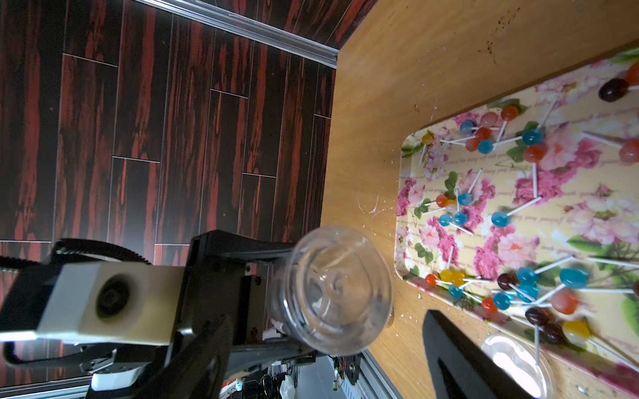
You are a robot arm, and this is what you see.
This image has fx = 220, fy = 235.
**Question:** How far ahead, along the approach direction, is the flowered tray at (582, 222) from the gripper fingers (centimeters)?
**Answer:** 8.7cm

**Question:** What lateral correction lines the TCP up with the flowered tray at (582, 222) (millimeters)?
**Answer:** 201mm to the right

